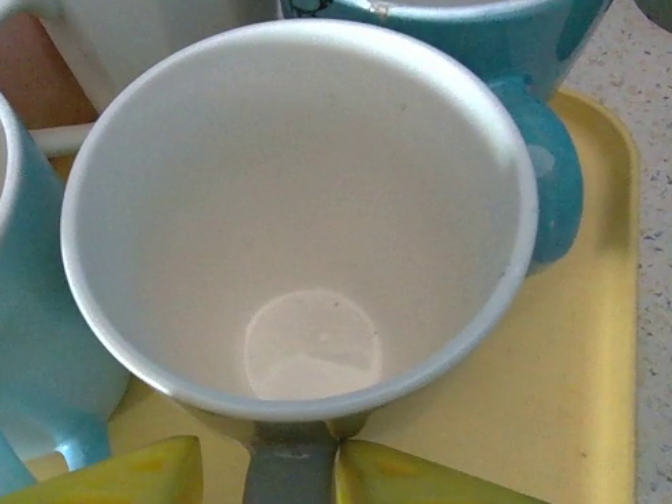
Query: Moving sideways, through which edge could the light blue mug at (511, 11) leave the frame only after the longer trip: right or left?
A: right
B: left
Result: B: left
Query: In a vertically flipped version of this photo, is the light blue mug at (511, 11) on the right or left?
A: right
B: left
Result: A: right
